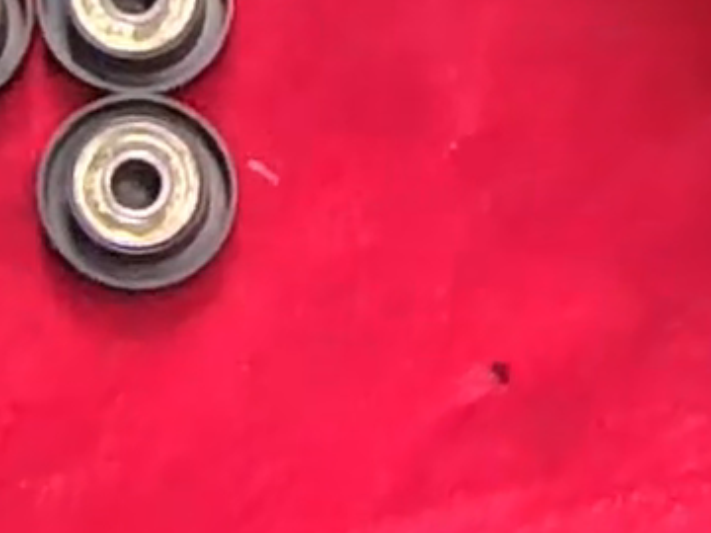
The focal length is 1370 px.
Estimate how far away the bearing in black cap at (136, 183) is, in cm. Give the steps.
Opposite edges: (35, 195), (236, 195)
Real size ~ 3.5 cm
Size in the image = 236 - 35 = 201 px
Distance from the camera = focal length * real size / size in the image = 1370 * 3.5 / 201 = 23.9 cm
